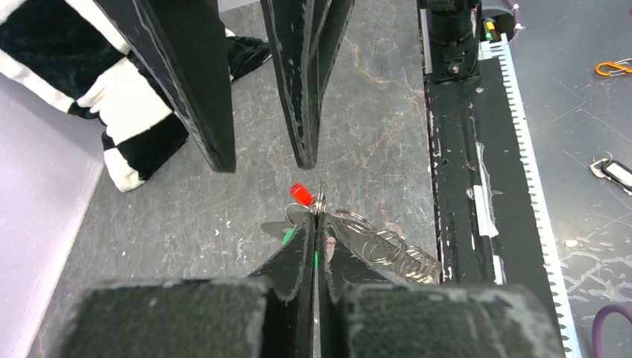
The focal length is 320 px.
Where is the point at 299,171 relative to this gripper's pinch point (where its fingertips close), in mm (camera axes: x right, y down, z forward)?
(-33, -33, 393)

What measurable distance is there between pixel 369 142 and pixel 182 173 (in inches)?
14.53

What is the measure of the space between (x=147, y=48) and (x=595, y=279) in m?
0.457

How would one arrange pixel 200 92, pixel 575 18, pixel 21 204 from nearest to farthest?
pixel 200 92 → pixel 575 18 → pixel 21 204

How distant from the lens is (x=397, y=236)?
439 mm

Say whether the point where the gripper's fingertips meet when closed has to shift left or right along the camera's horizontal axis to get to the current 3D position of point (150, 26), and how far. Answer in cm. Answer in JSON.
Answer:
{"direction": "left", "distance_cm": 4.7}

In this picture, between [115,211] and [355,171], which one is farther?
[115,211]

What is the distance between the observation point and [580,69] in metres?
0.453

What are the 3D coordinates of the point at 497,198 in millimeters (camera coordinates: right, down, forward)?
(230, 23, 417)

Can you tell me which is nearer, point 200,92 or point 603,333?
point 200,92

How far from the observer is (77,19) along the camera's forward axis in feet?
1.712

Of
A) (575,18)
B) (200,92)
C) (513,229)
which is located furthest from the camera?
(575,18)

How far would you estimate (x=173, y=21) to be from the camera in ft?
0.322

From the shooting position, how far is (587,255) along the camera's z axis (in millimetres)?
359

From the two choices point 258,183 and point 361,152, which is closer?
point 361,152

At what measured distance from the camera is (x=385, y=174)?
0.488 meters

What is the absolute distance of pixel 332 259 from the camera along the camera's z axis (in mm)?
93

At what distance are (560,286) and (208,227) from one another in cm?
50.3

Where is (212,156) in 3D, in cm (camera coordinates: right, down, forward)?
(-4.0, -0.9, 11.9)

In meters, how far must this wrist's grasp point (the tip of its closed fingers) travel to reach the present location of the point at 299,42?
0.082

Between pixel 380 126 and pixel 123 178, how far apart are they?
0.510 meters

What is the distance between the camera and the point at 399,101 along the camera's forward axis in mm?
536

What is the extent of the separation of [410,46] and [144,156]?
0.539 metres

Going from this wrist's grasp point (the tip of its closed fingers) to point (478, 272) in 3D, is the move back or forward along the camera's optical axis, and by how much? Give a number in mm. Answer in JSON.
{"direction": "forward", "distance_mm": 240}

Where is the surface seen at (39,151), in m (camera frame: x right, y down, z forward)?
(-0.567, -0.057, 0.641)

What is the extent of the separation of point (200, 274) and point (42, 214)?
38.8 cm

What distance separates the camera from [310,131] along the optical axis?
0.111 meters
